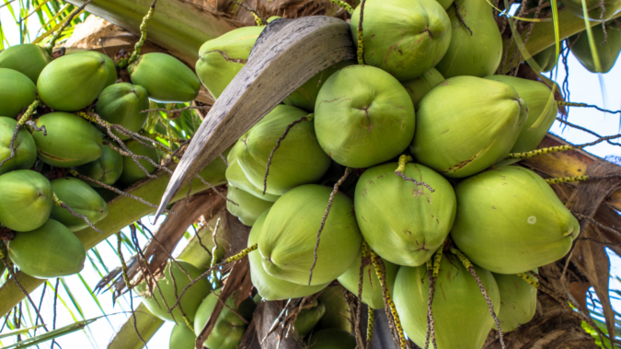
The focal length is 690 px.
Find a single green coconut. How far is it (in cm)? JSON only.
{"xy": [511, 221], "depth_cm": 121.8}
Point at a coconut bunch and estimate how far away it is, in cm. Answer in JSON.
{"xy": [47, 157], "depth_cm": 155.3}
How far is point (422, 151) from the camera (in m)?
1.290
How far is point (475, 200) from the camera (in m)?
1.256
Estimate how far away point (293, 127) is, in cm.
134.3
